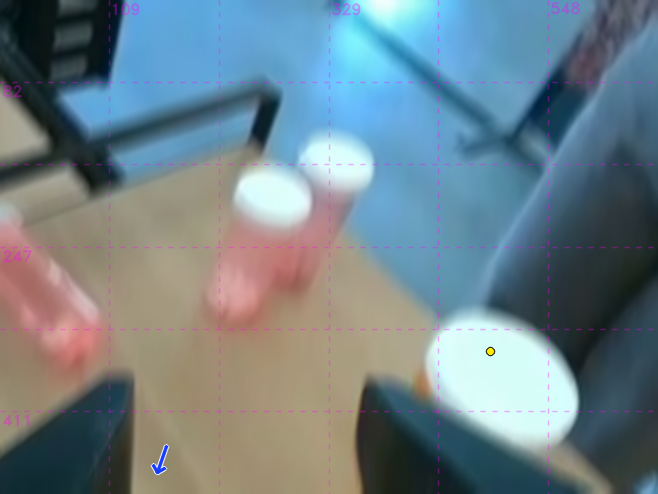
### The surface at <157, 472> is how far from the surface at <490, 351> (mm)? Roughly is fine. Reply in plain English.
Straight-line distance, the surface at <490, 351> to the surface at <157, 472>: 124 millimetres.

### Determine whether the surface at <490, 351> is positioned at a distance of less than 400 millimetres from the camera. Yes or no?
yes

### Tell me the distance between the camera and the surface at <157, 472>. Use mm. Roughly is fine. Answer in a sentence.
The photo places the surface at <157, 472> at a depth of 290 millimetres.

